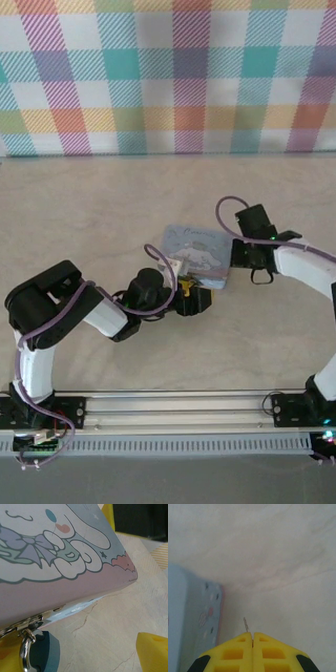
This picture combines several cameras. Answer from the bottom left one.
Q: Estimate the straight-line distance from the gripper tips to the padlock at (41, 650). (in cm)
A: 3.1cm
